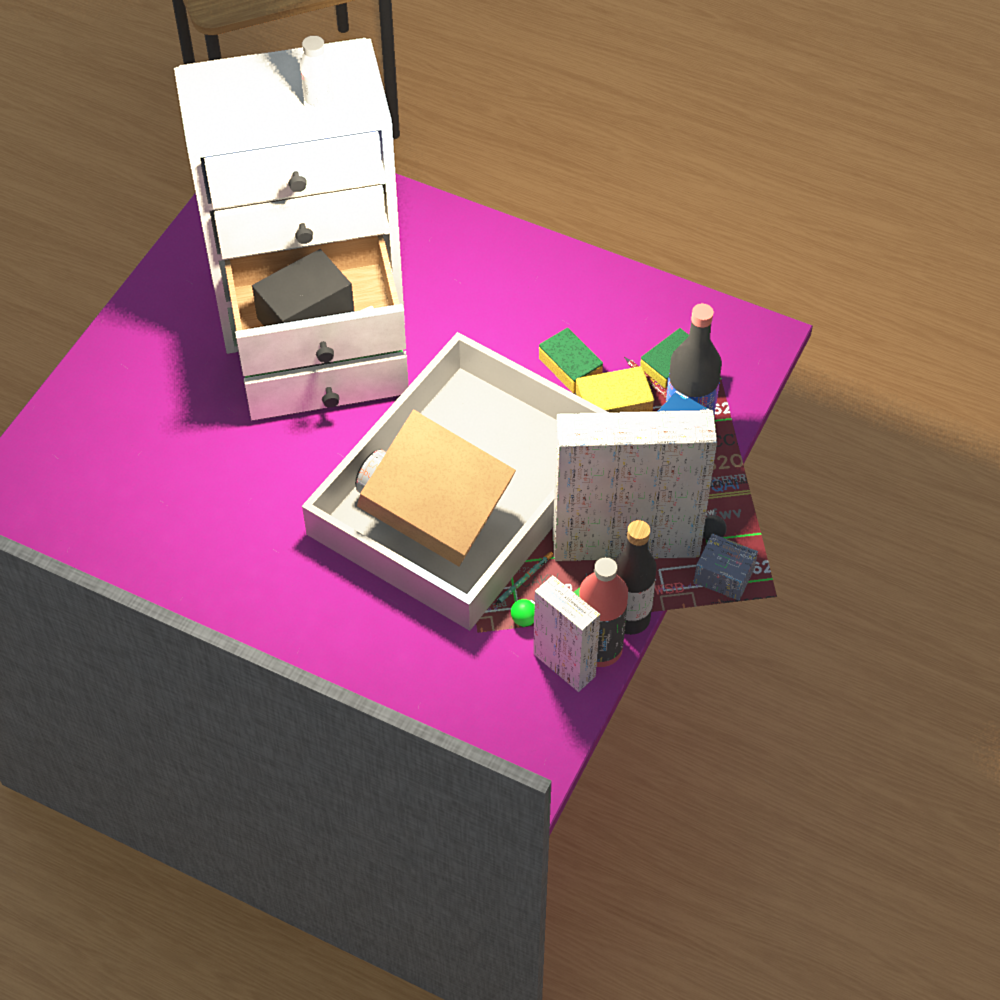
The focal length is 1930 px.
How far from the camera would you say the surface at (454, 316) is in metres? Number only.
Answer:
3.14
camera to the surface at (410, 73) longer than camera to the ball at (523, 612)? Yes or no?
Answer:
Yes
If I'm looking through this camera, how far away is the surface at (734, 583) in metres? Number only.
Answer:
2.80
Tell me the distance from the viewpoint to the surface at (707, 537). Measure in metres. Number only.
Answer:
2.87
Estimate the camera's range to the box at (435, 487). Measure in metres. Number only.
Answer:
2.79
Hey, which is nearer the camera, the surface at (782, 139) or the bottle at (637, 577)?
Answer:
bottle at (637, 577)
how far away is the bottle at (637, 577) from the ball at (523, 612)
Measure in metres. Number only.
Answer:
0.19
